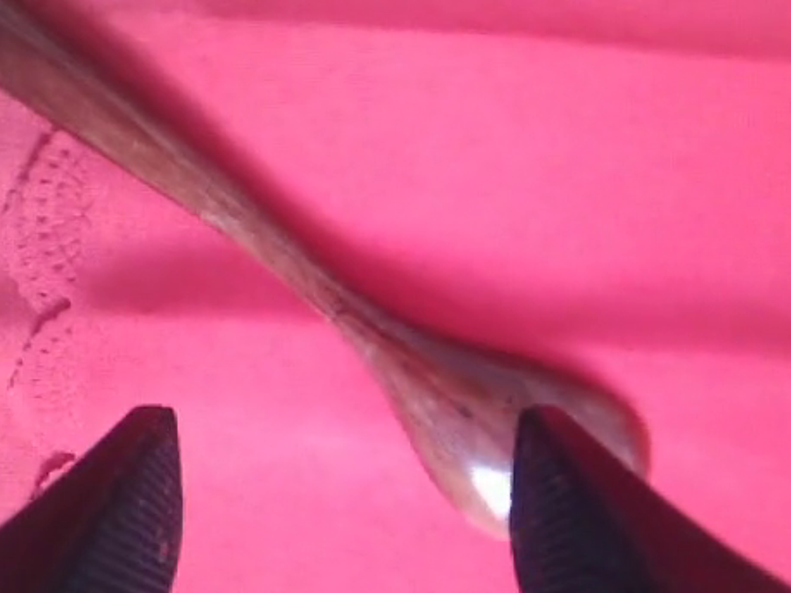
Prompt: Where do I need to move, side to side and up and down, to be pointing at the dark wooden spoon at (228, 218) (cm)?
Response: left 2.3 centimeters, then up 2.0 centimeters

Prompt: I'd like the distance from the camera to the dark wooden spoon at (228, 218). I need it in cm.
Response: roughly 16.1 centimeters

